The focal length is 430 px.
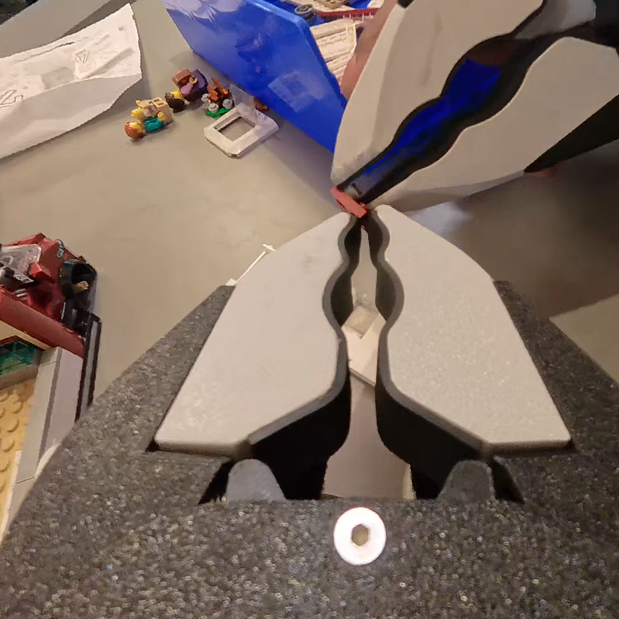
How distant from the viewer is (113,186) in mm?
312

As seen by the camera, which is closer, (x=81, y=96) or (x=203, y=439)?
(x=203, y=439)

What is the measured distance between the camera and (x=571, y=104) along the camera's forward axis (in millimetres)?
114

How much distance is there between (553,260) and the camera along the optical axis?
18.8 cm

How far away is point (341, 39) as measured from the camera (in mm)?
319

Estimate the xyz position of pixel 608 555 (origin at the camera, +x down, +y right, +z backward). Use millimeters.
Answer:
(27, 34, -49)

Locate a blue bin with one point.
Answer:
[240,25]

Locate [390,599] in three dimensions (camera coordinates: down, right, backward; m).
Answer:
(0.030, 0.009, -0.049)

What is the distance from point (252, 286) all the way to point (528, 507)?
0.213 ft

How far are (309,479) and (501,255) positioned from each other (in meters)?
0.13

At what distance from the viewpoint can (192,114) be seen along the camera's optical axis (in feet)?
1.09

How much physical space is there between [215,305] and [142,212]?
0.23 m

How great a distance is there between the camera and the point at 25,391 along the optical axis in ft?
0.71

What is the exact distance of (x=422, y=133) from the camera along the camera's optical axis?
0.19 metres

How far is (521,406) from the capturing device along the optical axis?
2.68 inches

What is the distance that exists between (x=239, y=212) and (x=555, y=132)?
18.8 cm
